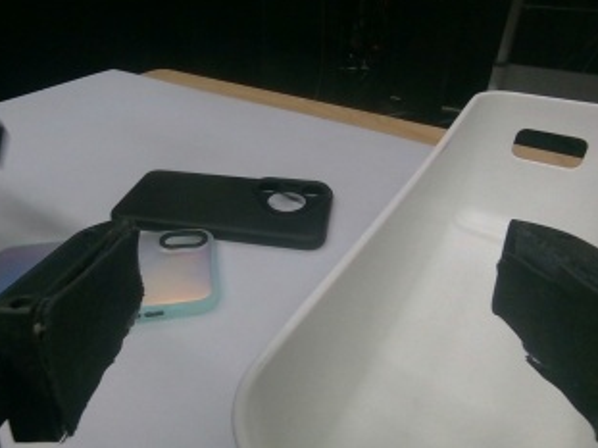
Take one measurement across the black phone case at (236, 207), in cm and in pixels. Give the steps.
Real span ≈ 16.4 cm
Endpoints: (125, 195), (330, 218)
Span in pixels = √((330 − 125)² + (218 − 195)²) = 206 px
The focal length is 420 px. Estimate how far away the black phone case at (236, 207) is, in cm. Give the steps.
Depth = focal length × real span / span in pixels = 420 × 16.4 / 206 = 33.4 cm
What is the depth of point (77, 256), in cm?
7.3
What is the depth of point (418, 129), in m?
0.50
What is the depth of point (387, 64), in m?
1.99
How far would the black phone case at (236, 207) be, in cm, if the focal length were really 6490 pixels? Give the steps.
Depth = focal length × real span / span in pixels = 6490 × 16.4 / 206 = 516.7 cm
